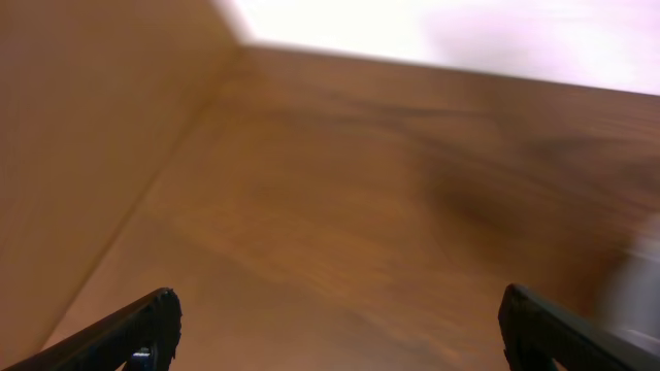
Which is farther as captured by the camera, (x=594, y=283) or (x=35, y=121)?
(x=35, y=121)

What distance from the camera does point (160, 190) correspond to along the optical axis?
518 mm

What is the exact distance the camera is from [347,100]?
49.2 cm

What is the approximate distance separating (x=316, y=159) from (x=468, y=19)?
0.254 metres

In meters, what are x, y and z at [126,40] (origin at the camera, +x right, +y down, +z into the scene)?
(-0.266, -0.187, 0.428)

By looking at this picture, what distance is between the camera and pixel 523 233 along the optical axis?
0.349 meters

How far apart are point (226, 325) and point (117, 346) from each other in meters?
0.359

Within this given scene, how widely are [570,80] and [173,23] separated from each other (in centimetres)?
53.2

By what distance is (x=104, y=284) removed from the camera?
0.470 meters

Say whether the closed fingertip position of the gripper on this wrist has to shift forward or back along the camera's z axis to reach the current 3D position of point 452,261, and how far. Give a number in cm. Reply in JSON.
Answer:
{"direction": "forward", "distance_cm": 26.2}

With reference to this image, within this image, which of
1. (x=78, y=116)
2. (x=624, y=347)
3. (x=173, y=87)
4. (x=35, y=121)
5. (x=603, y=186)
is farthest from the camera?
(x=173, y=87)

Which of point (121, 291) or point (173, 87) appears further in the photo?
point (173, 87)

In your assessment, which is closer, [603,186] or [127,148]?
[603,186]

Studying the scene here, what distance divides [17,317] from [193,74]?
1.320 feet

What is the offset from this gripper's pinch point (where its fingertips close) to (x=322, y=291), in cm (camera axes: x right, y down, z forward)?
(-1.1, 8.6, 28.6)

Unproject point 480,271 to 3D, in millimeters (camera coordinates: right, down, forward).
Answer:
(153, 89, 345)

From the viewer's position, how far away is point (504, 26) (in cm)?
37.9

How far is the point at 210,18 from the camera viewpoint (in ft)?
1.709

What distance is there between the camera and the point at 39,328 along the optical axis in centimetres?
45.0

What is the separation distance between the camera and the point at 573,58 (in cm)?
37.5

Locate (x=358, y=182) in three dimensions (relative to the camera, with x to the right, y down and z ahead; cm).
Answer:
(3.3, -0.4, 42.9)

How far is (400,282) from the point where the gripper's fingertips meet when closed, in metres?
0.286

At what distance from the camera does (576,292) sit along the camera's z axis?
314mm

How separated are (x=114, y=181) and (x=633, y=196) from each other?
0.630 meters

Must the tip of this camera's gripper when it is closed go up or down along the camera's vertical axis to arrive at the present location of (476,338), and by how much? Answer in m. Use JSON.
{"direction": "down", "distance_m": 0.114}

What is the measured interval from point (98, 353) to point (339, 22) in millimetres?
514

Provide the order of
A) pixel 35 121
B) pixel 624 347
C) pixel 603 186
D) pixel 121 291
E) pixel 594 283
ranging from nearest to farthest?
pixel 624 347, pixel 594 283, pixel 603 186, pixel 35 121, pixel 121 291
